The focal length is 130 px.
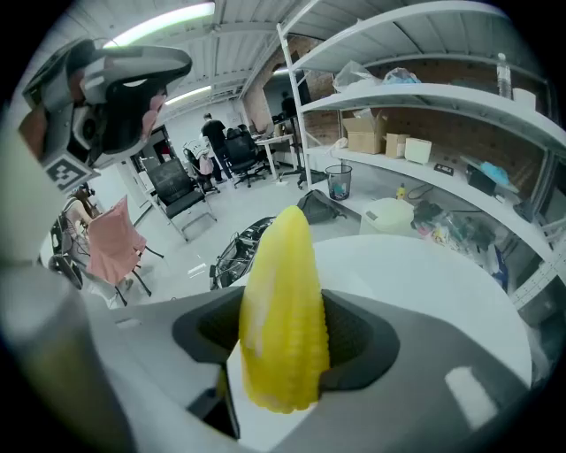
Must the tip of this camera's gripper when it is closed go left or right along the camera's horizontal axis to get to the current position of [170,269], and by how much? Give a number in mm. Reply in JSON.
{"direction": "left", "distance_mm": 1226}

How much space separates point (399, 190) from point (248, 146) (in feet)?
8.130

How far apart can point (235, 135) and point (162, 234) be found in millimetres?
2251

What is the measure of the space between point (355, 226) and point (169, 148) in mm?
5825

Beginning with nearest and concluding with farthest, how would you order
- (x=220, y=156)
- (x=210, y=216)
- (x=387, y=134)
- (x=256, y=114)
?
1. (x=387, y=134)
2. (x=210, y=216)
3. (x=220, y=156)
4. (x=256, y=114)

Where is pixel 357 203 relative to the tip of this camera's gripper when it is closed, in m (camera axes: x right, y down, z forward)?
(0.624, -0.228, 0.924)

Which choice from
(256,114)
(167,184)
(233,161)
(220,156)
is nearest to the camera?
(167,184)

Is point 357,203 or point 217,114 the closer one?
point 357,203

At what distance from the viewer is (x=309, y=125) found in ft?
5.848

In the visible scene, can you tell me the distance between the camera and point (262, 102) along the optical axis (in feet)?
8.433

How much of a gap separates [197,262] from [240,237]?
56.7 cm

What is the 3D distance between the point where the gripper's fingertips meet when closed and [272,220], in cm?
114.1

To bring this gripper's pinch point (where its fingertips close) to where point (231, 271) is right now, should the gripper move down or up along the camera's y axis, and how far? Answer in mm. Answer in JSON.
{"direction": "down", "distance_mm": 290}

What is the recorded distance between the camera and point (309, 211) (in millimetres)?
1213

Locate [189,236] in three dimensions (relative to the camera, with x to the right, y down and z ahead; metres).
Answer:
(-1.256, 0.158, 1.552)

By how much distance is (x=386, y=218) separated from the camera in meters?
0.544

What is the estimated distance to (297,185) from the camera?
6.056 feet

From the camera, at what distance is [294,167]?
2.503 meters

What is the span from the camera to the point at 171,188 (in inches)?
54.16

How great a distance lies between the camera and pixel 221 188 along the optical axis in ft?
9.220

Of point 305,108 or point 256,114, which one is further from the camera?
point 256,114

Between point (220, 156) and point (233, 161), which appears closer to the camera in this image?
point (233, 161)

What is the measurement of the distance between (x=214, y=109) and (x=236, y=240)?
5.033 m

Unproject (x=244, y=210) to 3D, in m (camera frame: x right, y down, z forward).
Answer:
(-0.537, -0.198, 1.750)

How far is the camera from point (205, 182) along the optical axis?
240.8 centimetres

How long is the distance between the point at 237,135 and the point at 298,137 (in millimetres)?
1188

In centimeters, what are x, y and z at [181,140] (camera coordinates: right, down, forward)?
(-354.9, -293.0, 347.3)
